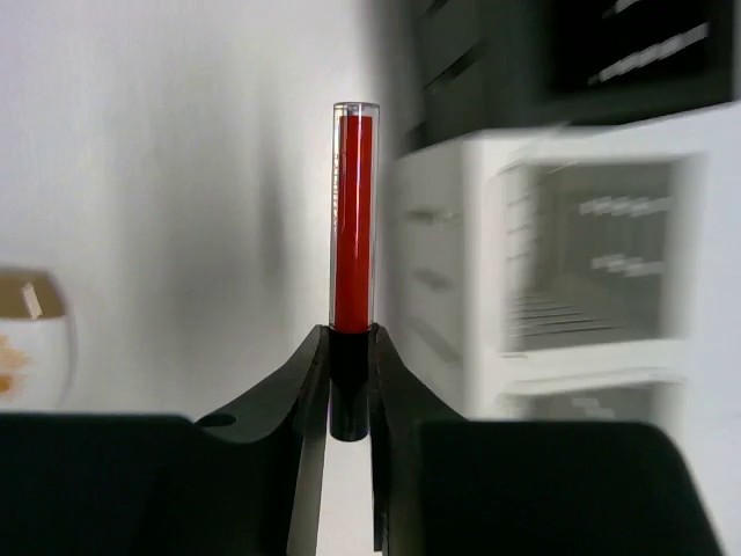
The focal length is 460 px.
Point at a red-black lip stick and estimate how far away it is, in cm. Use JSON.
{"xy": [356, 118], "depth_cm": 12.9}
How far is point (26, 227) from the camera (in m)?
0.267
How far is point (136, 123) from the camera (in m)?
0.265
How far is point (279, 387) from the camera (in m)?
0.092
